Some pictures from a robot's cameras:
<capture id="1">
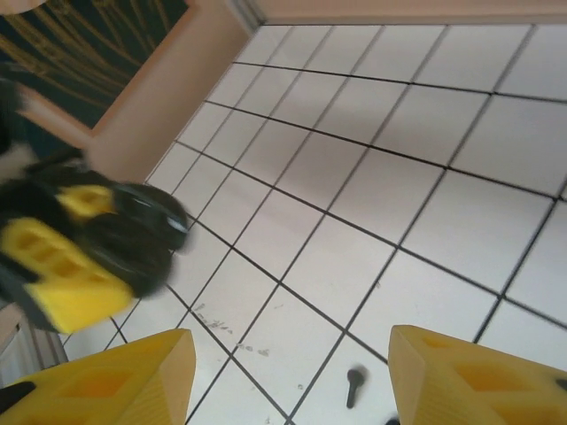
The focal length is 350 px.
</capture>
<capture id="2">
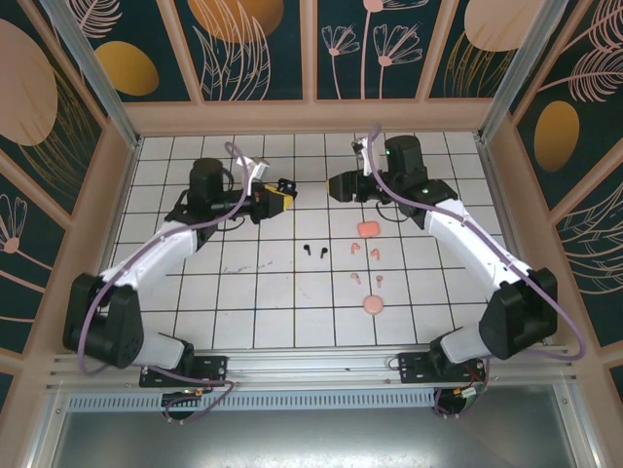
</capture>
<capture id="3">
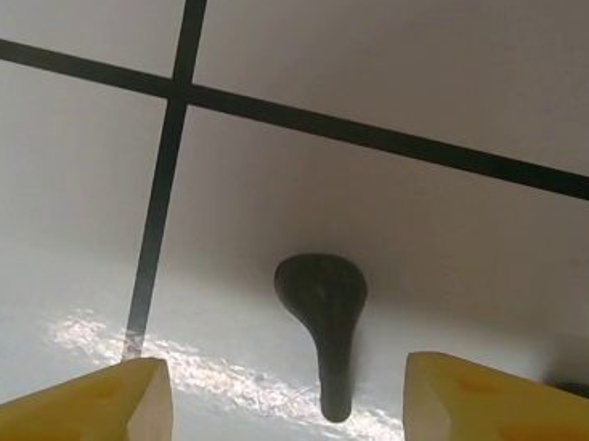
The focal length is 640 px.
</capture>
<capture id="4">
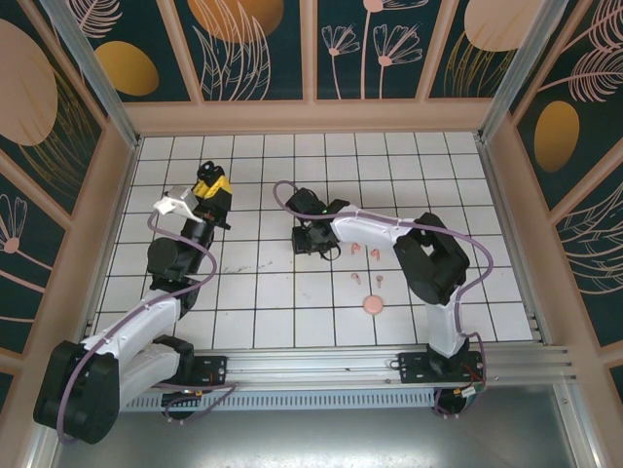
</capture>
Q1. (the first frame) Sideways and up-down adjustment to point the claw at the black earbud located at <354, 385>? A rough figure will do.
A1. 62 mm right, then 206 mm down

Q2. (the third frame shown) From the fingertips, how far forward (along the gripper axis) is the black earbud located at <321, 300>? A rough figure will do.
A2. 18 mm

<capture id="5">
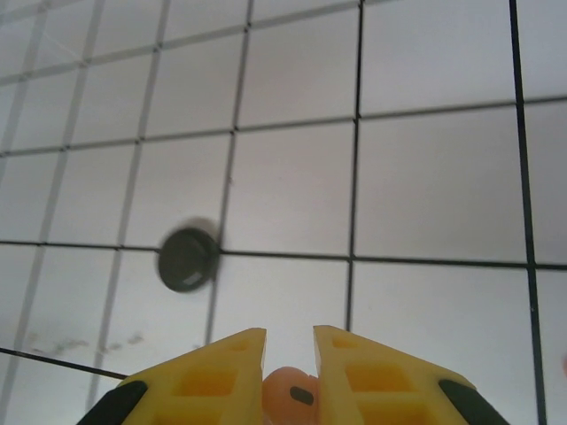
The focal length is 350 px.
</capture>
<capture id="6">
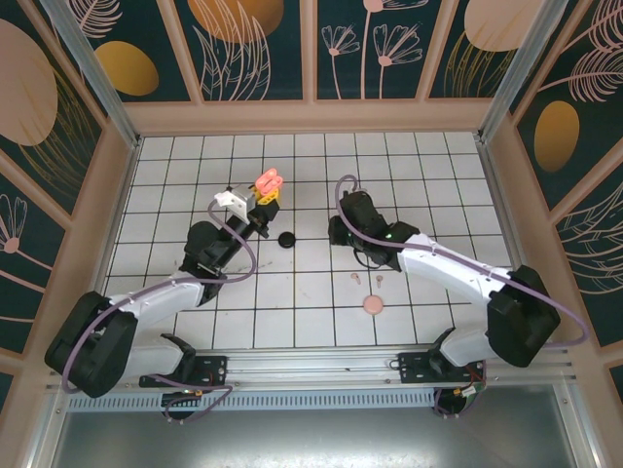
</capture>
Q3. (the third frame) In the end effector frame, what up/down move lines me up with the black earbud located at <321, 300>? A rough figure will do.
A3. 2 mm up

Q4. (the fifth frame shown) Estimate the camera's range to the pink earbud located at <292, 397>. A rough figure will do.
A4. 81 mm

